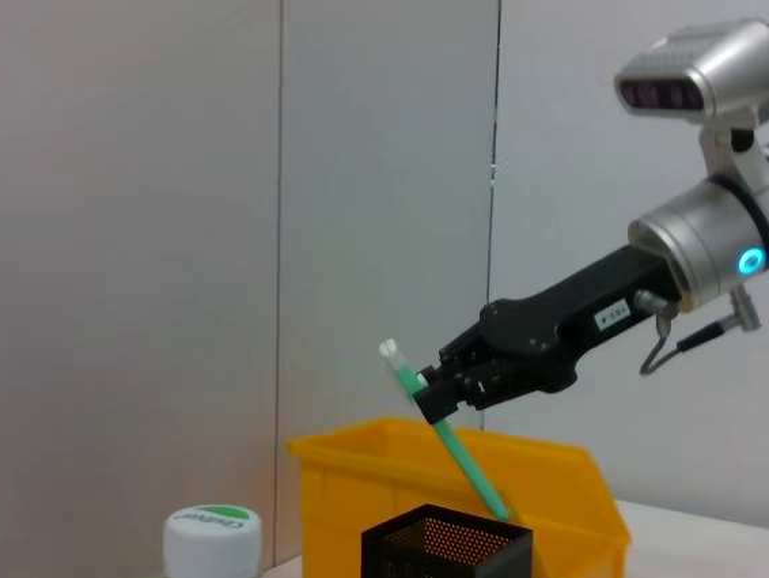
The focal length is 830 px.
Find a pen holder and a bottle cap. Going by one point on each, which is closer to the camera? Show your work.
Pen holder: at (444, 571), depth: about 42.7 cm
Bottle cap: at (212, 540), depth: about 25.2 cm
Depths: 25.2 < 42.7
Answer: bottle cap
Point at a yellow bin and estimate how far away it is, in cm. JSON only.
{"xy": [371, 472], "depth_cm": 57.8}
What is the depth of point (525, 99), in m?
0.965
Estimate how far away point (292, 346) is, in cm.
68.8
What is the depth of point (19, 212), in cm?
46.6
